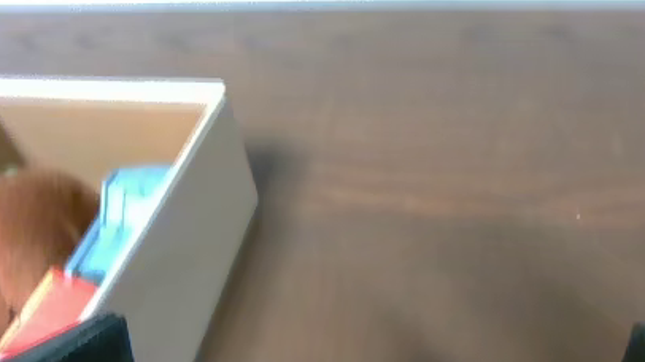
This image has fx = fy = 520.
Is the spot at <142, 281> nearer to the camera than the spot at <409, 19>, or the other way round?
The spot at <142, 281>

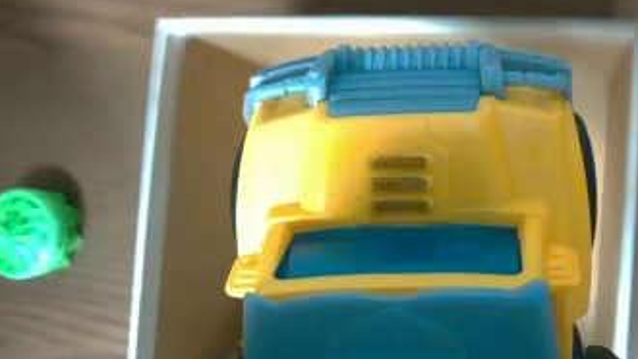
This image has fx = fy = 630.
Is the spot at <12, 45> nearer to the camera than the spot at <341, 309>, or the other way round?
The spot at <341, 309>

